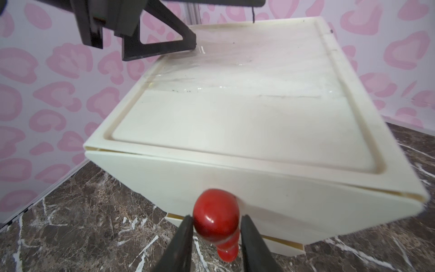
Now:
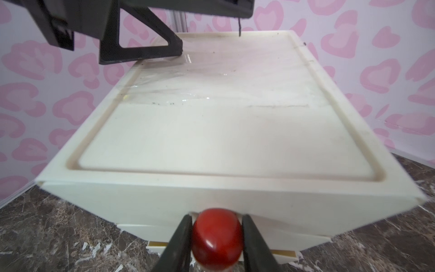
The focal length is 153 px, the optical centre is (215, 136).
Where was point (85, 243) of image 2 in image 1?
[125, 218]
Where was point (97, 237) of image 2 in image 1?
[134, 212]
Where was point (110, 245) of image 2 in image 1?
[146, 219]
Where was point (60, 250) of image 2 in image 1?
[105, 223]
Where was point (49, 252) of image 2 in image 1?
[96, 225]
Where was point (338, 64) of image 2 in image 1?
[359, 43]
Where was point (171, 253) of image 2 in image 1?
on the gripper
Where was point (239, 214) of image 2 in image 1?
moved
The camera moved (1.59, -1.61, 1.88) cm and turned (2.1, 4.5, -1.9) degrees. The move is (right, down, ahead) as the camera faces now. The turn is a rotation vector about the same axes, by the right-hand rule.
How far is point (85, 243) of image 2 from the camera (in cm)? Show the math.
Match in image 1: (125, 218)
Lens distortion: small, but non-square pixels can throw off triangulation
Depth ≈ 25.4 cm
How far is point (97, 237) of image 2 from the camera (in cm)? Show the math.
Match in image 1: (134, 212)
Lens distortion: small, but non-square pixels can throw off triangulation
Depth ≈ 25.9 cm
